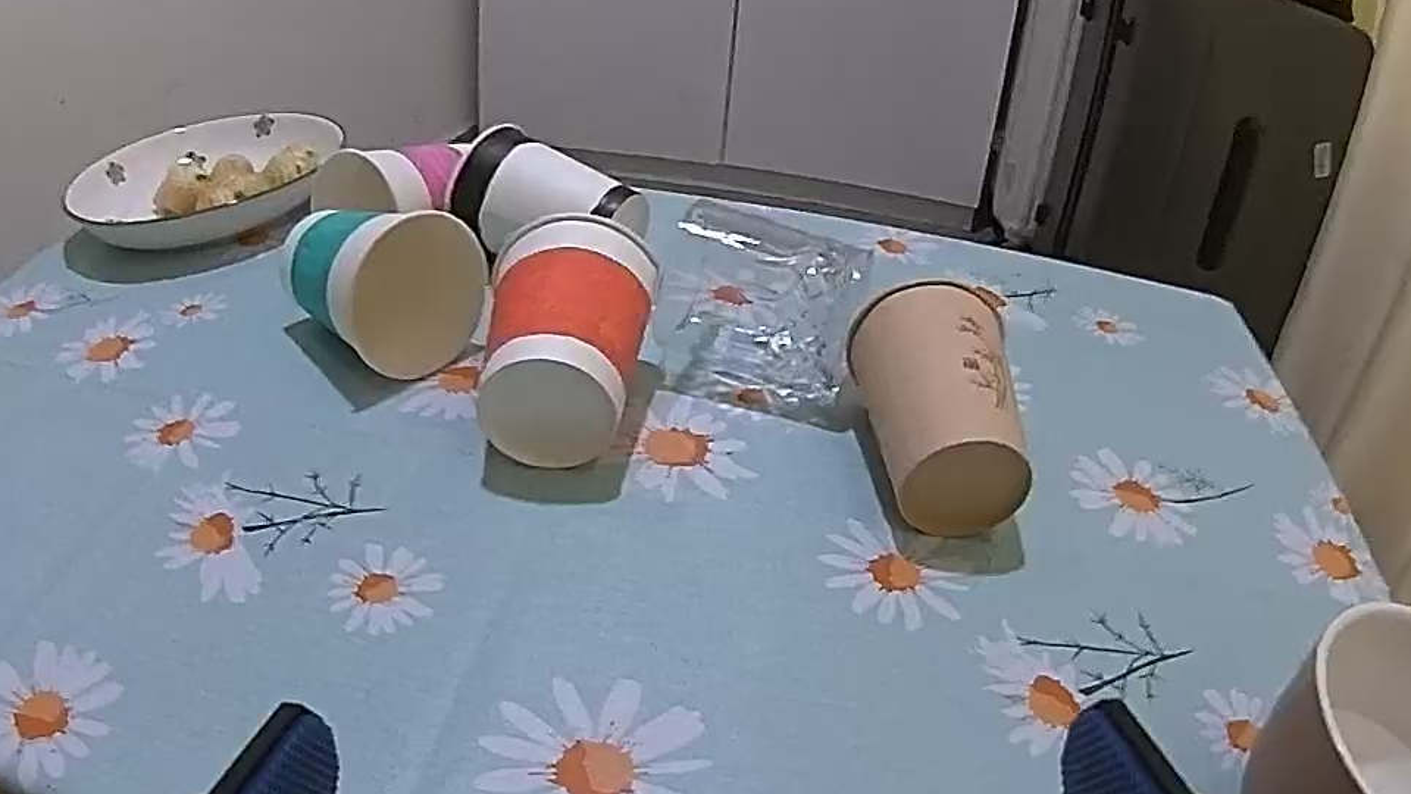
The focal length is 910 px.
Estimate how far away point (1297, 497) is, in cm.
37.4
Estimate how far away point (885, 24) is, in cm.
144.4
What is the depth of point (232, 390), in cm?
37.9
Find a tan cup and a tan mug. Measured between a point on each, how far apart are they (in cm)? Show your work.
Tan cup: pixel (928, 343), depth: about 33.6 cm
Tan mug: pixel (1402, 766), depth: about 22.2 cm
Gap across the image: about 21.1 cm
Depth gap = 33.6 - 22.2 = 11.4 cm
Straight-line distance = sqrt(gap across the image^2 + depth gap^2) = sqrt(21.1^2 + 11.4^2) = 24.0 cm
